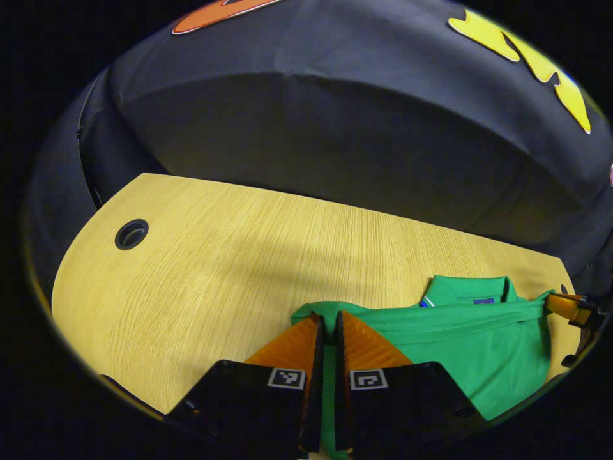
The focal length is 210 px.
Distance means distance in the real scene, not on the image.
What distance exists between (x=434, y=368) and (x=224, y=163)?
0.314m

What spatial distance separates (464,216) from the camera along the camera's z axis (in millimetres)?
245

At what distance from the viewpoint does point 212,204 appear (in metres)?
0.254

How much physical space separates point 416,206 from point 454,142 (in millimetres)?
117

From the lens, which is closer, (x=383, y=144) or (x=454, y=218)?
(x=383, y=144)

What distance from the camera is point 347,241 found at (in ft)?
0.749

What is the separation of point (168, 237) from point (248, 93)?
0.204 m

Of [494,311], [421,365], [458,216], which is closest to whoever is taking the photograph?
[421,365]

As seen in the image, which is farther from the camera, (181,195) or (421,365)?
(181,195)

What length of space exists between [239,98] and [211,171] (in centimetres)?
13.3

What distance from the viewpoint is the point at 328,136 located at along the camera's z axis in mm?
201

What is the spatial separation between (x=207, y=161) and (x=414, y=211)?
31.2 cm

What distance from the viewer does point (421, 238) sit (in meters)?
0.250

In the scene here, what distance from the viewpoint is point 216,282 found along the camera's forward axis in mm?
175

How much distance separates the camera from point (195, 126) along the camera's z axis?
210 mm

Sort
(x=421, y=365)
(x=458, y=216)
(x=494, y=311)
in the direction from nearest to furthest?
(x=421, y=365) → (x=494, y=311) → (x=458, y=216)

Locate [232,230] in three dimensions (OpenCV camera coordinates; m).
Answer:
(-0.086, 0.000, 0.224)

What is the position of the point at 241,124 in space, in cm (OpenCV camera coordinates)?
(-8.3, -14.0, 20.5)

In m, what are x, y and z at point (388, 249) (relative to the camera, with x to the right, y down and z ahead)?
(0.098, 0.027, 0.228)

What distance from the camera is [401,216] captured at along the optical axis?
10.78 inches

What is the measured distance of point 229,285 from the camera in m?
0.174

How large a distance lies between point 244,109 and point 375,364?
0.904 feet

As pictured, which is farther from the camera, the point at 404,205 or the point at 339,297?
the point at 404,205
